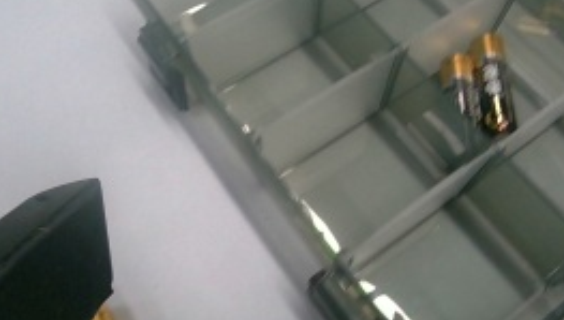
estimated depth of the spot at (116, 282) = 7 inches
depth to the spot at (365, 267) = 7 inches
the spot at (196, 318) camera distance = 7 inches
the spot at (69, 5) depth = 9 inches
